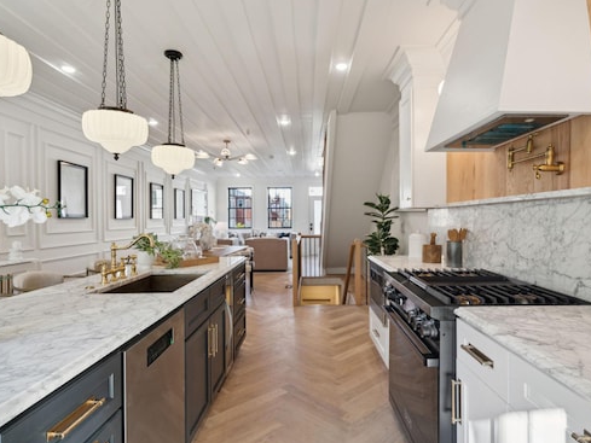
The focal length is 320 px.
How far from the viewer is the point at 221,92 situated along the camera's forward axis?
3.99 meters

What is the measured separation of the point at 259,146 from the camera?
7002 millimetres

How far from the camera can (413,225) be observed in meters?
3.99

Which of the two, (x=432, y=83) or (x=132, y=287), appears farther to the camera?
(x=432, y=83)

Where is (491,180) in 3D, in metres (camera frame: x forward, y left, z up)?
(2.07, -1.31, 0.27)

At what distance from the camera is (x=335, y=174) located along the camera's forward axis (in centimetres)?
520

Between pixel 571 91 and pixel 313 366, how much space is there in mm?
2621

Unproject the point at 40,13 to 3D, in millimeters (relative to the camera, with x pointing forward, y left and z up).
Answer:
(2517, 1906, 1564)

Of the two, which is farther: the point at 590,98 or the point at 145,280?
the point at 145,280

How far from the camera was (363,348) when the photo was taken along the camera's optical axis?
3191 mm

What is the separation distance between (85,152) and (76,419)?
5.28 metres

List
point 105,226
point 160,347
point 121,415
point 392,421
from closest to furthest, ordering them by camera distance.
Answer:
point 121,415 < point 160,347 < point 392,421 < point 105,226

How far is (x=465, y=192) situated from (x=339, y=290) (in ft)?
12.4

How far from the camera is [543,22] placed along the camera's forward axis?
1.32 metres

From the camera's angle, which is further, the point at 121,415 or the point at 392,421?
the point at 392,421

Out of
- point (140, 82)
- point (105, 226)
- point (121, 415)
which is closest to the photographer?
point (121, 415)

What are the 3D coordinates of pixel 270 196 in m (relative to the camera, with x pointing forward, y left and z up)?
(12.26, 0.92, 0.97)

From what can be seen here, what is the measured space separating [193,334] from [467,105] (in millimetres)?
1916

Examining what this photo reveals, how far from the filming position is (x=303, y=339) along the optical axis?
347cm

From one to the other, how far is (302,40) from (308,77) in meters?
0.75

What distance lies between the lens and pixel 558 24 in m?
1.31

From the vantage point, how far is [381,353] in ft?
9.37

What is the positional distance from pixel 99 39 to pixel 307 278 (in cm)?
461
